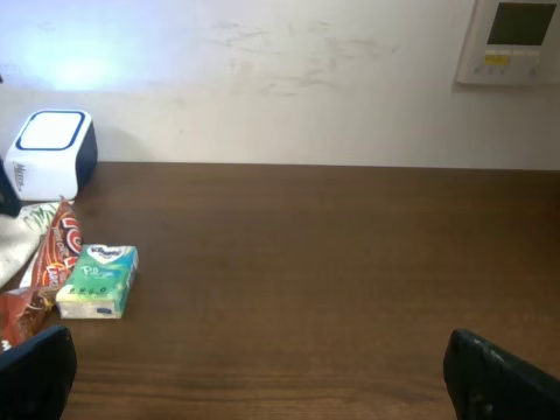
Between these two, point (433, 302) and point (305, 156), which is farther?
point (305, 156)

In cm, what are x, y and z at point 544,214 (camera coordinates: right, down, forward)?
(36.6, 0.6, 54.4)

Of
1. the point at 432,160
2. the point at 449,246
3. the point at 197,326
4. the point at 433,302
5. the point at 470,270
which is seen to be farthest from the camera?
the point at 432,160

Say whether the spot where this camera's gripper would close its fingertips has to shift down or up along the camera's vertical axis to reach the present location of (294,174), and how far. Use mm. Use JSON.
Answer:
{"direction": "up", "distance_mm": 91}

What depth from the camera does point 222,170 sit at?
1.961ft

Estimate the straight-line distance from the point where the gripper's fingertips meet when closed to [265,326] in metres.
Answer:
0.239

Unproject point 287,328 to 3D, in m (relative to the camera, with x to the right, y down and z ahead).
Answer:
(0.006, 0.101, 0.324)

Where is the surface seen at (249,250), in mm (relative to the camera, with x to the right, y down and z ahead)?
(-35, 45, 419)

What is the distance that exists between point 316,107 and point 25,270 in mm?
445

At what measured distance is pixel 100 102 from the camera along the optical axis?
22.02 inches

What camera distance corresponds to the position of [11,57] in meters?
0.516

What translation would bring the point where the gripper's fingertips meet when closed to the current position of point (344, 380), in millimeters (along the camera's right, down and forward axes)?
(54, 93, 190)

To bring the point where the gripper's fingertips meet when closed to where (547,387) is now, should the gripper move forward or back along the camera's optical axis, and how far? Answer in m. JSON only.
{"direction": "back", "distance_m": 0.027}

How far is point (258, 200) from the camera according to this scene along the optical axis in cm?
52.3

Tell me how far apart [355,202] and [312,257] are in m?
0.151

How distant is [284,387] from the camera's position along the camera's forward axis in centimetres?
27.4

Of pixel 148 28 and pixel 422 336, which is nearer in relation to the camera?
pixel 422 336

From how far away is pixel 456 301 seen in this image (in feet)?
1.216

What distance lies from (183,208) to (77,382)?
0.261 meters

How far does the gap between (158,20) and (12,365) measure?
54.4 centimetres

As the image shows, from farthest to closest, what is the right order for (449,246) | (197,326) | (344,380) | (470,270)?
(449,246)
(470,270)
(197,326)
(344,380)

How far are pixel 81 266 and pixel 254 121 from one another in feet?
1.178

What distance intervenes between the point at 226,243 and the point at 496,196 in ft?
1.369

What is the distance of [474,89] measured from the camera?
60.1cm

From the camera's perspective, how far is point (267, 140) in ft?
2.010

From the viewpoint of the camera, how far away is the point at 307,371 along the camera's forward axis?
289 mm

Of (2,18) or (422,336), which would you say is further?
(2,18)
